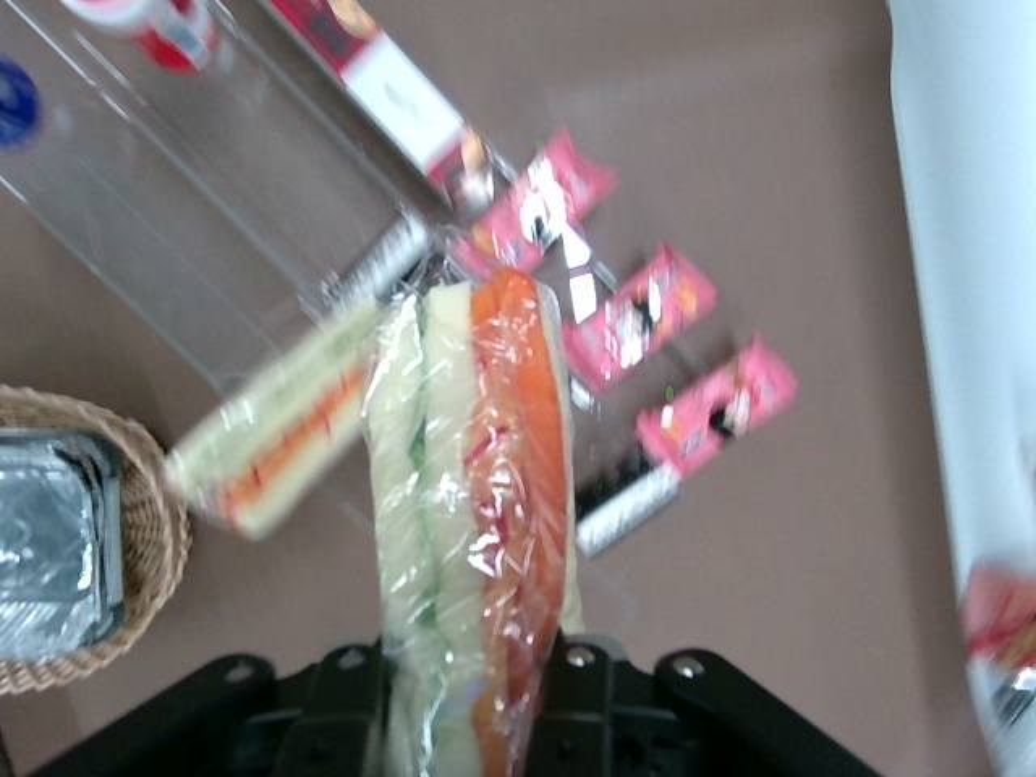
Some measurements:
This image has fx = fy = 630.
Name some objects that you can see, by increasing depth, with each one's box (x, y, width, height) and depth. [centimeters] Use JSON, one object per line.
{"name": "red plastic package", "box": [265, 0, 227, 212], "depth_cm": 39.5}
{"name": "pink snack packet", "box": [452, 130, 165, 148], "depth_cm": 44.4}
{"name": "clear plastic container", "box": [0, 429, 125, 231], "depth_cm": 45.4}
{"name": "pink snack packet", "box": [563, 243, 154, 150], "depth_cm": 46.1}
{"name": "pink snack packet", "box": [636, 338, 162, 140], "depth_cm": 47.4}
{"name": "wicker basket", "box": [0, 385, 189, 309], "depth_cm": 48.8}
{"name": "clear plastic container", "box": [0, 0, 426, 393], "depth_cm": 49.2}
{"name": "pink snack packet", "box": [962, 565, 74, 105], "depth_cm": 53.5}

